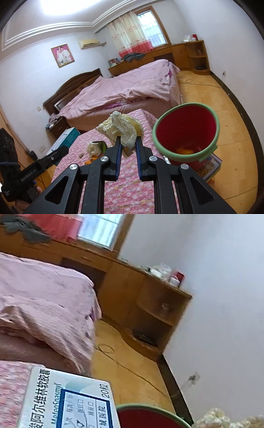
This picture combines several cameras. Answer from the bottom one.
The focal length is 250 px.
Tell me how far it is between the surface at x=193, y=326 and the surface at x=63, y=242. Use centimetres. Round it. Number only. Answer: 188
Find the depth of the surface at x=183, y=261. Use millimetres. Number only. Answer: 3105
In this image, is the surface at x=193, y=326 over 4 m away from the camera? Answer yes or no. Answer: No.
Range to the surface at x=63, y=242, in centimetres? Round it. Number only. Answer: 299
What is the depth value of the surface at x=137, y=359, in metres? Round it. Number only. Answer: 2.52
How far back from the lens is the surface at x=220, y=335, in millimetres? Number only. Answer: 1774
